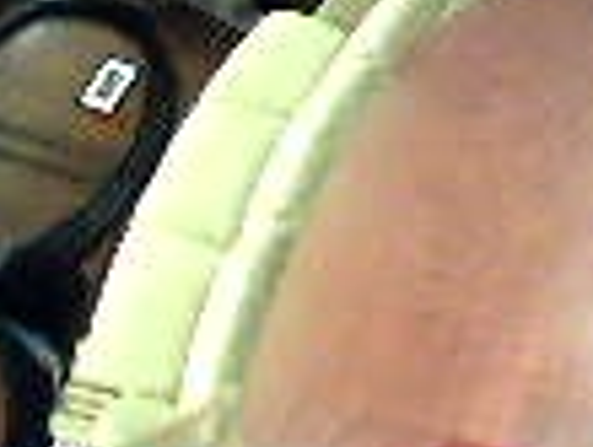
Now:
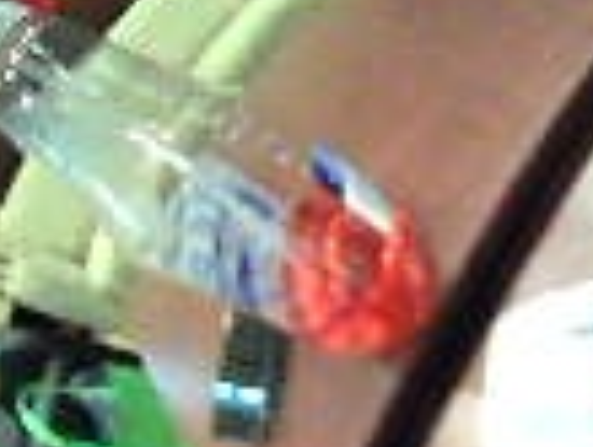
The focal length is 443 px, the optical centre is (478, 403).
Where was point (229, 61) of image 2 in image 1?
[284, 193]
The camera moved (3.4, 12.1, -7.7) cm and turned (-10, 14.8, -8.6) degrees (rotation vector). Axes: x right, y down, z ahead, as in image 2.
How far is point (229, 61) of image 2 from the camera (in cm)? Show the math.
Same point in image 1: (284, 193)
Lens distortion: too large to triangulate
Estimated depth ≈ 78.6 cm
